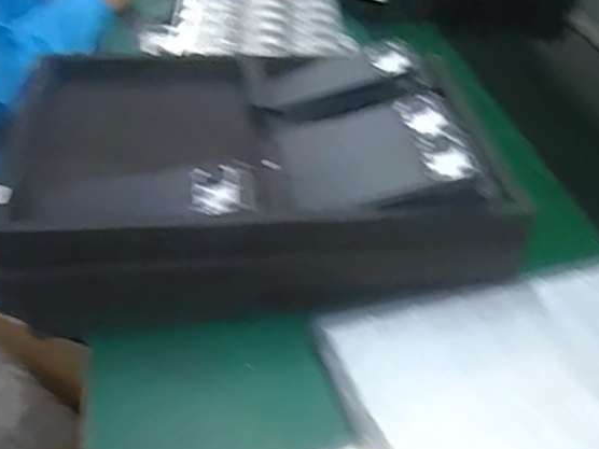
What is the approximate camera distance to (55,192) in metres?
0.525

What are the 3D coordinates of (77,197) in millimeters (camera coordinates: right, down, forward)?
(-172, -18, 518)

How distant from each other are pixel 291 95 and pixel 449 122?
176 millimetres

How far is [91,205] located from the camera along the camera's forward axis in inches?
20.08

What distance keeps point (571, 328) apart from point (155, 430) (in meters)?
0.344

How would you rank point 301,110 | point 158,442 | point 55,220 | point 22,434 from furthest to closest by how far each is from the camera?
point 22,434 > point 301,110 > point 55,220 > point 158,442

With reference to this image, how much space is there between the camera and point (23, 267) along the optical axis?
1.622 ft

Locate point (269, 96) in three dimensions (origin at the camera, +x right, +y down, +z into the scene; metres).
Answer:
(-0.027, -0.126, 0.666)

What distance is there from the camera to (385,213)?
1.623ft

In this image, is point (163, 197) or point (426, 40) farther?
point (426, 40)

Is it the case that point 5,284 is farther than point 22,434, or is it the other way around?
point 22,434

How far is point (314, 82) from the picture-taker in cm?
68.6

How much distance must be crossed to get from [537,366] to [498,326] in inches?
1.76

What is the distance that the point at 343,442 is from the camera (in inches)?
17.37

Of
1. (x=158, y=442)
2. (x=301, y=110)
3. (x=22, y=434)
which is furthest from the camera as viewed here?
(x=22, y=434)

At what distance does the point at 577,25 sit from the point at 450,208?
79.0cm

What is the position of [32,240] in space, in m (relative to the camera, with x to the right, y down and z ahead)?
(-0.192, 0.015, 0.481)

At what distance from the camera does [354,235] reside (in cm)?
49.5

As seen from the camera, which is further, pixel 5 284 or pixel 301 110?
pixel 301 110

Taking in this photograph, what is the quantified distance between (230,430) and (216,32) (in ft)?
2.195

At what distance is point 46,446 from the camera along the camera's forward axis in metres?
0.934

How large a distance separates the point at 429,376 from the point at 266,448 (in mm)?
133

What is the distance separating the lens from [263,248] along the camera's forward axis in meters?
0.499
